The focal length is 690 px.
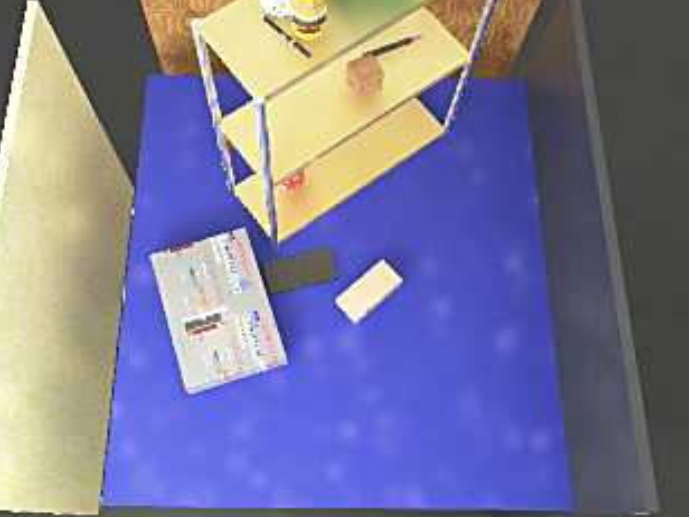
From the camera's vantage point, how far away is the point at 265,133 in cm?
106.3

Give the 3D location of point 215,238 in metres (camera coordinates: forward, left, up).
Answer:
(1.448, 0.275, 0.041)

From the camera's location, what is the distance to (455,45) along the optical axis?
54.21 inches

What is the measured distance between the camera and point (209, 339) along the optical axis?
1.368 metres

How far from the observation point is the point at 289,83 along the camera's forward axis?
1013 mm

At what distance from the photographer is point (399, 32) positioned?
1.382m

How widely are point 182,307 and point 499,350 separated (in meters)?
0.665

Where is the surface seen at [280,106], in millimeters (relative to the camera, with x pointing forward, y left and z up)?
(1306, 123, 287)

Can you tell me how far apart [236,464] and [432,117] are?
896mm

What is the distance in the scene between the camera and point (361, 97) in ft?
4.319

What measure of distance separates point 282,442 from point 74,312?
668mm

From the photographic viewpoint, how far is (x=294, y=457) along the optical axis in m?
1.347

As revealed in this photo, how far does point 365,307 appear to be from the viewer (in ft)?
4.682

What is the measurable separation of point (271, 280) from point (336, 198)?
24.0cm

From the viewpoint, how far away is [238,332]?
1376 mm

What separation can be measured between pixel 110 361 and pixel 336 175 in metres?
0.923

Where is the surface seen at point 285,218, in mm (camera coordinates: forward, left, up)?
(1517, 133, 87)
